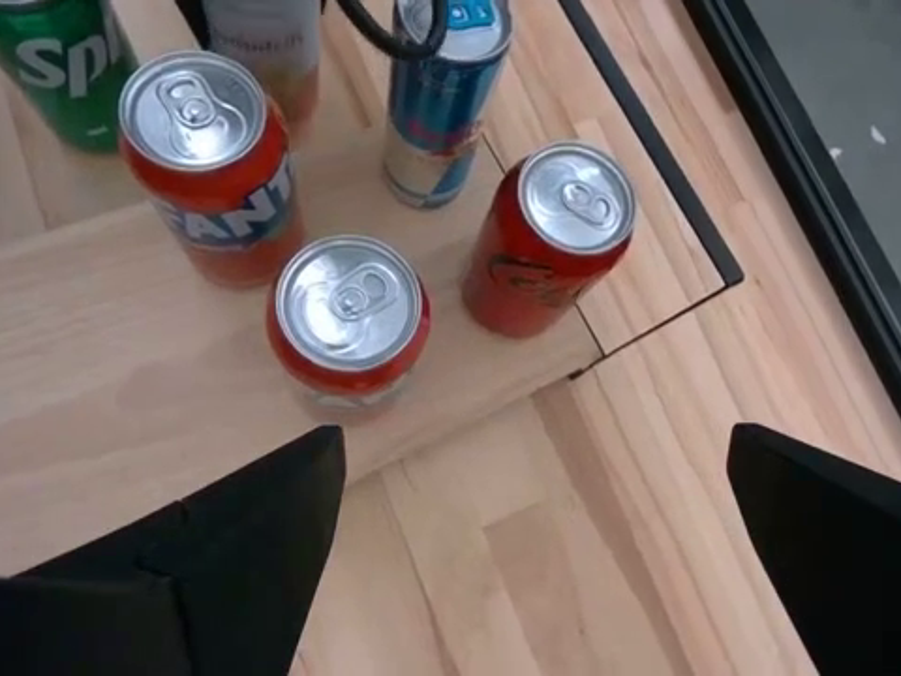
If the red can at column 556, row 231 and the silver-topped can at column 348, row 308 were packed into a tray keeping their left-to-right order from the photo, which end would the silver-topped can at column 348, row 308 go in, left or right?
left
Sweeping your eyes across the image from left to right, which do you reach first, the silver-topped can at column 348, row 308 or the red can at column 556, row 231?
the silver-topped can
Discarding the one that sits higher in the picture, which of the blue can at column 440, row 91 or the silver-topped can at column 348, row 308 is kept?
the silver-topped can
